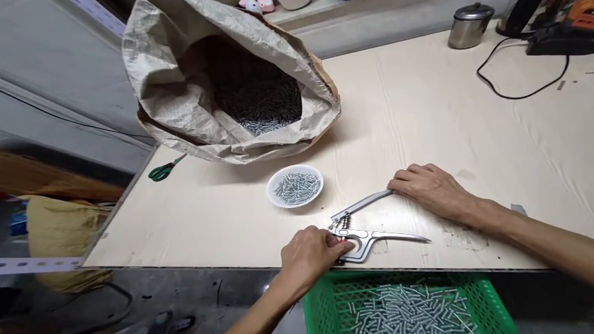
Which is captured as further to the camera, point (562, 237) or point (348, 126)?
point (348, 126)

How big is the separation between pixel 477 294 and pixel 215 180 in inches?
23.15

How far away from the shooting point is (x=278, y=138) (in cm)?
43.4

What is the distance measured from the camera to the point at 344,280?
39.9 cm

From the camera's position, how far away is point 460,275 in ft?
1.08

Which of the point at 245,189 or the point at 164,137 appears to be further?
the point at 245,189

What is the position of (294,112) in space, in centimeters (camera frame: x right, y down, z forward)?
(-0.2, -18.0, 54.6)

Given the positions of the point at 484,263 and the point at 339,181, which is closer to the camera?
the point at 484,263

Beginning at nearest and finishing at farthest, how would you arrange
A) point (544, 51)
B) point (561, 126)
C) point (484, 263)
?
point (484, 263)
point (561, 126)
point (544, 51)

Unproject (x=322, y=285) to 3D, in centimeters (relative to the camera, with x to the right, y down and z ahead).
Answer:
(4.8, 29.1, 40.0)

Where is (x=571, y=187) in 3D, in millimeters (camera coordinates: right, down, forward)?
(410, 41, 268)

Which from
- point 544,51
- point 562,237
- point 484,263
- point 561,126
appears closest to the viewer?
point 562,237

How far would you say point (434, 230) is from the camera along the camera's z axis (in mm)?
309

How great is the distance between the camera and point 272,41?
0.34m

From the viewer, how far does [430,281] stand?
13.76 inches

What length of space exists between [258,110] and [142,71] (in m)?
0.24

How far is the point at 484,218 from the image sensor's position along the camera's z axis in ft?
0.79

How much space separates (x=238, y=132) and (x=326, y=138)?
198 millimetres

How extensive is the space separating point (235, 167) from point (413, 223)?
43.9 cm

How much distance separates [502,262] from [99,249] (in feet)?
2.66

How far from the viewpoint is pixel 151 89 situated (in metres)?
0.39

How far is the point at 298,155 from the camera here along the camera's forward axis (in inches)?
20.09

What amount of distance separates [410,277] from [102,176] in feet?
5.31
